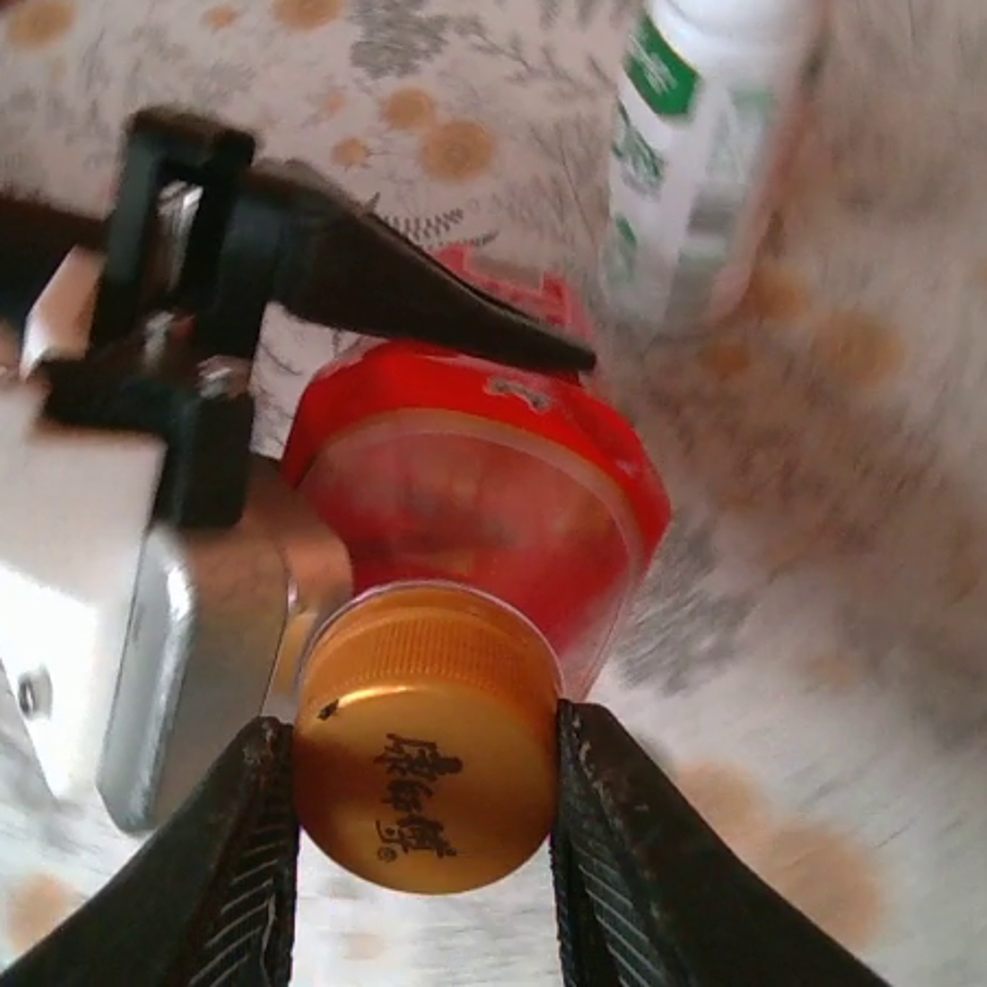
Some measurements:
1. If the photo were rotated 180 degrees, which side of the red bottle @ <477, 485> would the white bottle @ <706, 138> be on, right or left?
left
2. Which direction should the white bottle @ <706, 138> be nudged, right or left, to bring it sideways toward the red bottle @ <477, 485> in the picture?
left
